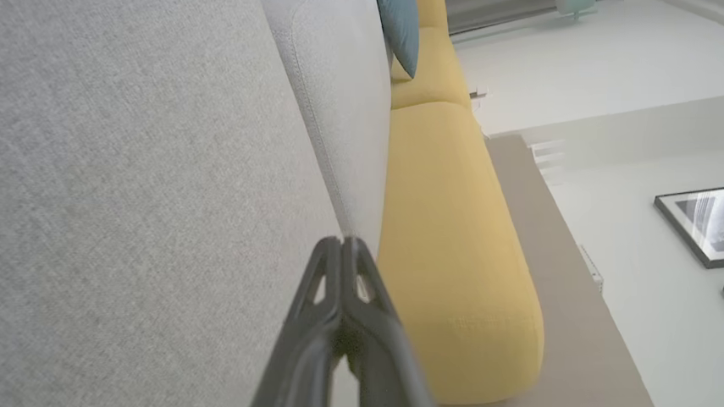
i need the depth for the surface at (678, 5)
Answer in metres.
2.94 m
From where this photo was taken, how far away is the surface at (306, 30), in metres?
0.63 m
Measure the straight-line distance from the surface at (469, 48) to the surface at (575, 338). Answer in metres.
2.59 m
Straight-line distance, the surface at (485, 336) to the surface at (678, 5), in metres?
3.32 m
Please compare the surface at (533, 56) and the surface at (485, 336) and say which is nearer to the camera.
The surface at (485, 336)
